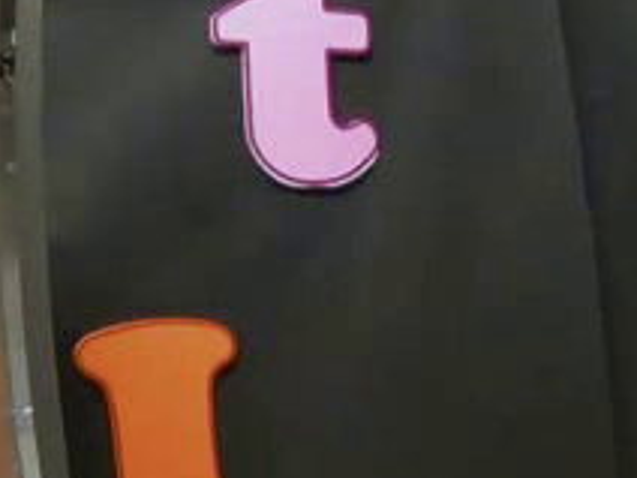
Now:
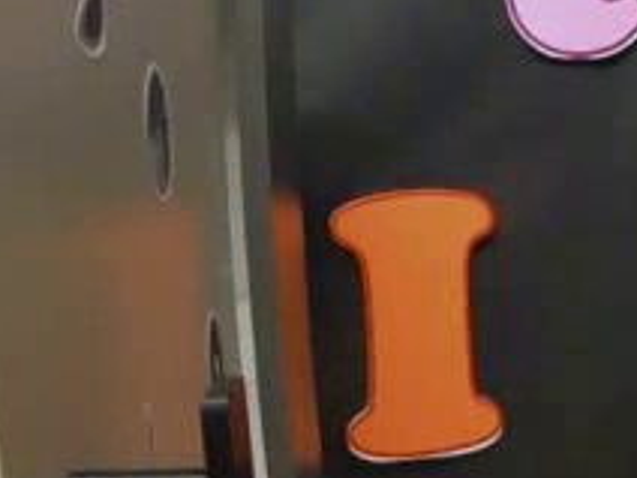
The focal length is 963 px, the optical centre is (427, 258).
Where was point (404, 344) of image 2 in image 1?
[152, 471]
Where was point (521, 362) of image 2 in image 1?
out of view
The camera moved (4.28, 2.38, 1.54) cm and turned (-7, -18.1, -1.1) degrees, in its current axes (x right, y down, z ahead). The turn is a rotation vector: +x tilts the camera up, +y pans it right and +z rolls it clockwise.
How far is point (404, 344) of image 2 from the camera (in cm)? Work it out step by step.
In image 1: (152, 471)
Lens distortion: too large to triangulate
Estimated depth ≈ 94.4 cm
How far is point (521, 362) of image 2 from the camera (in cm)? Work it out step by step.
In image 1: out of view, so can't triangulate
Estimated depth ≈ 95.9 cm
